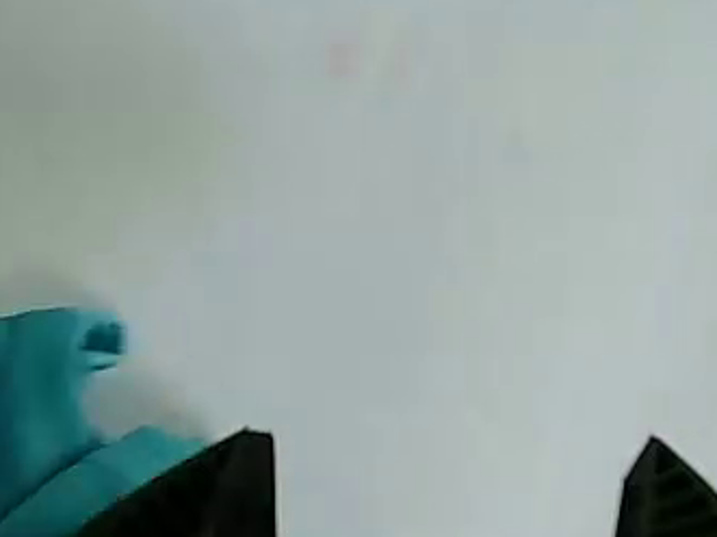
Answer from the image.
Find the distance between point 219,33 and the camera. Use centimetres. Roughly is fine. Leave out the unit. 28
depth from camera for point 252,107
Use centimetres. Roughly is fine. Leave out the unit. 28
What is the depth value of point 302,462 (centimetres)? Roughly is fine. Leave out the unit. 26
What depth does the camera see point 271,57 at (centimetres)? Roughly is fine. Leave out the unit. 28
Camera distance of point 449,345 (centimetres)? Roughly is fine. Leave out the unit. 26
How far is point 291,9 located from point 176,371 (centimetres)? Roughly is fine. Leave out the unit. 11
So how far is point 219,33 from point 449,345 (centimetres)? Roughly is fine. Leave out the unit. 11
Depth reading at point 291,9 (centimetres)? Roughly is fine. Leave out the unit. 29
